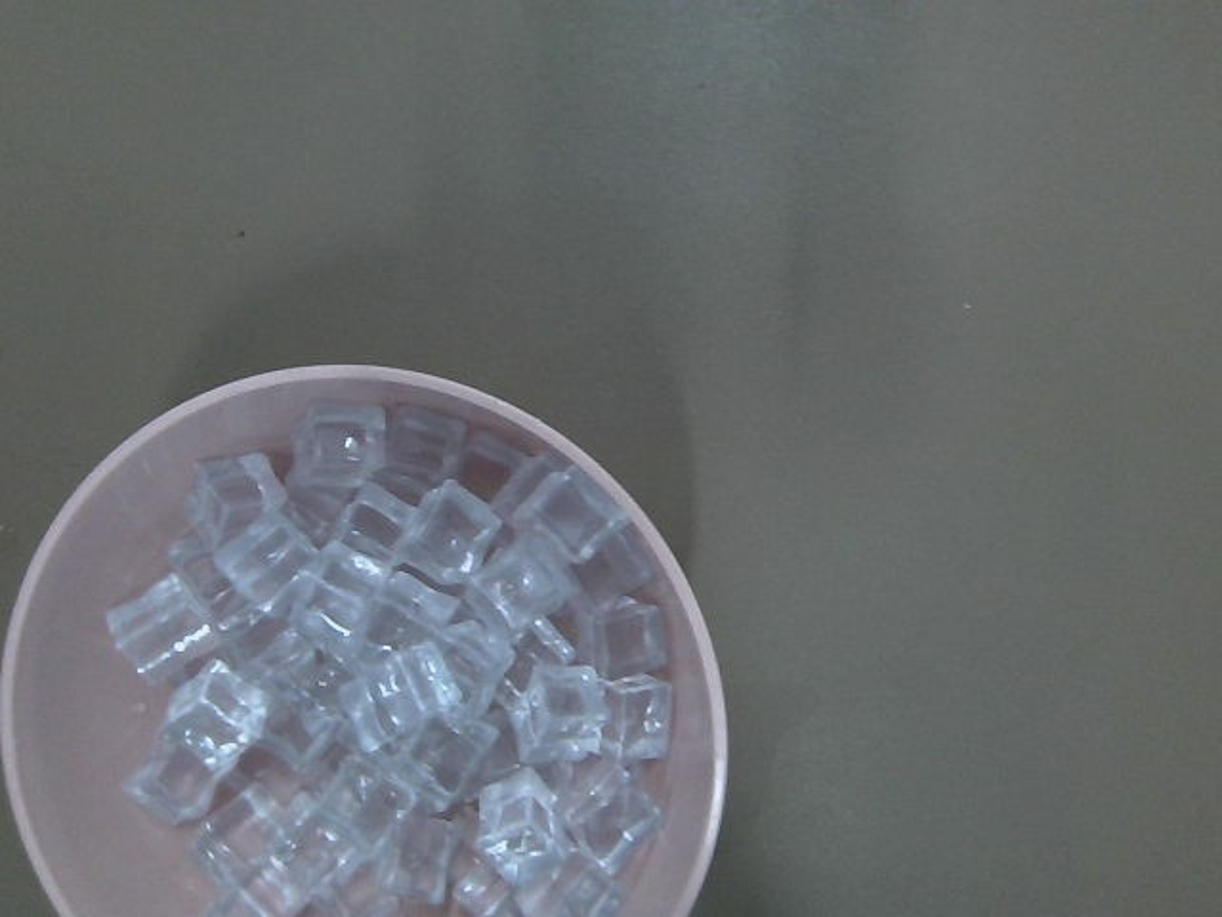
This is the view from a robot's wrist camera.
the ice at pixel (163, 631)_width: 28 mm
